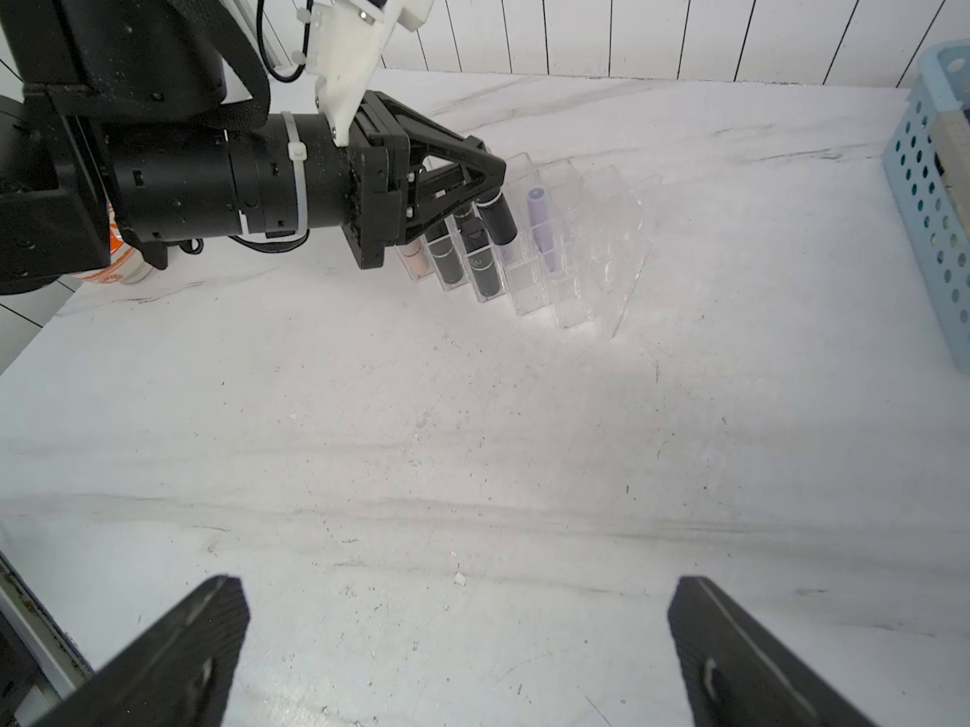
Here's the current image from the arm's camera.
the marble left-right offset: Left 0.132 metres.
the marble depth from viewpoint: 0.401 metres.
